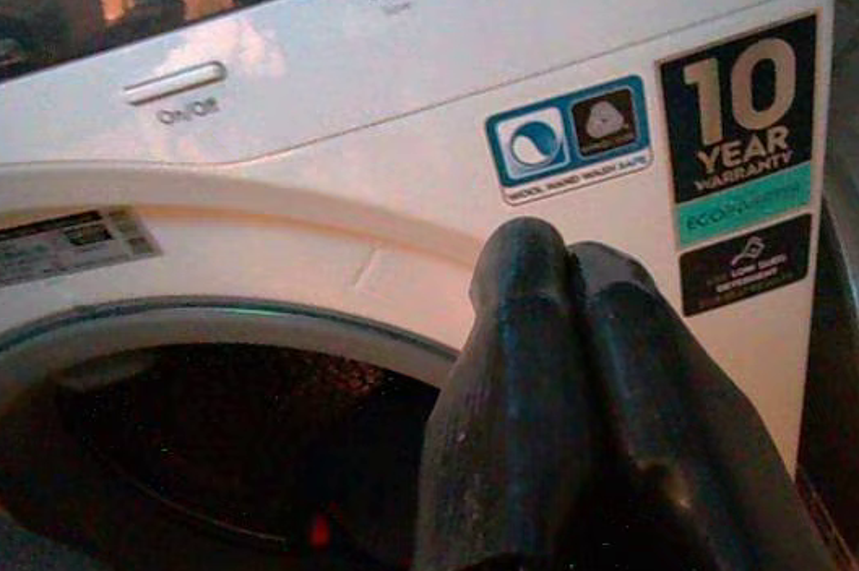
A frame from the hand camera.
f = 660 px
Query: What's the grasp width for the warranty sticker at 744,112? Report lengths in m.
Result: Just about 0.048 meters.
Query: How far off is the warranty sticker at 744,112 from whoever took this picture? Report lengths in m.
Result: Roughly 0.205 meters.
